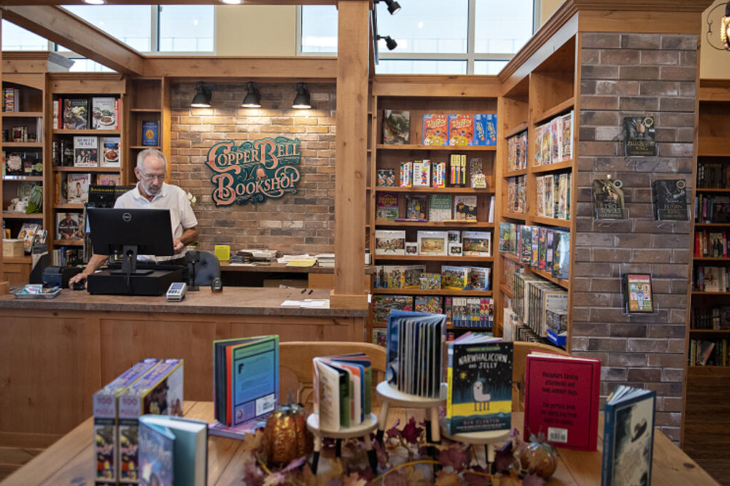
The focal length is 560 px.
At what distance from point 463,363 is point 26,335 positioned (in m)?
2.91

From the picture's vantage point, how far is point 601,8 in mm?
2983

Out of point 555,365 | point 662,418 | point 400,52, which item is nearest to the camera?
point 555,365

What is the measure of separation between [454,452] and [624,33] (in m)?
2.54

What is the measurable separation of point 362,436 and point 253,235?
15.2ft

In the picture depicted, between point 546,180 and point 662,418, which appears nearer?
point 662,418

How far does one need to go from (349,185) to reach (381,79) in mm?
2764

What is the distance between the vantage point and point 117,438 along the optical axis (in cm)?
140

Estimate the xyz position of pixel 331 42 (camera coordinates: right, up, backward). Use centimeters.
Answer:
(-37, 225, -623)

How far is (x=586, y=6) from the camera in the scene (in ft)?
9.80

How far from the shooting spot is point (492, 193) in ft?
18.9

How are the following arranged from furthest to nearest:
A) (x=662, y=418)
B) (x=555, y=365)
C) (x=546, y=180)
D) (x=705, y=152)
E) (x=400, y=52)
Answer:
(x=400, y=52) > (x=705, y=152) > (x=546, y=180) > (x=662, y=418) > (x=555, y=365)

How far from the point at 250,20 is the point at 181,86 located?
1081mm

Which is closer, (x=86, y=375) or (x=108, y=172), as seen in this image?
(x=86, y=375)

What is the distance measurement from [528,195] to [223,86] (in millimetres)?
3453

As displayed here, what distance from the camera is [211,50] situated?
6273 millimetres

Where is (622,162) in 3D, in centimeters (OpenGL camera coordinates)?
(138, 44, -303)

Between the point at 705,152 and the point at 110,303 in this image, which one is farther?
the point at 705,152

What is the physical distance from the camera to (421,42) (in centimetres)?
630

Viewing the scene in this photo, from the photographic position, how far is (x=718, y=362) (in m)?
5.59

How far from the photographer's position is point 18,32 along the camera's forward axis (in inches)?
261

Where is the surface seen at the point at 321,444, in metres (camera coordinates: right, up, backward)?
(-0.12, -0.54, -1.53)

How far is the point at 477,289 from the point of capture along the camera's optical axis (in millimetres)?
5734
